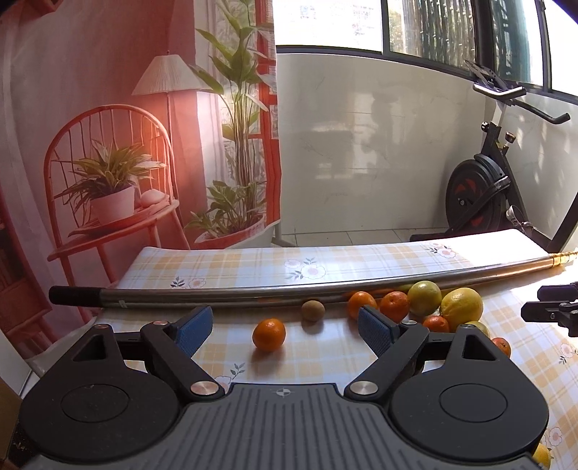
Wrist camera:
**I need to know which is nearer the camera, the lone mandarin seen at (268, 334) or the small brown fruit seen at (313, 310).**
The lone mandarin

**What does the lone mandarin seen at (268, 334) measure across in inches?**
1.5 inches

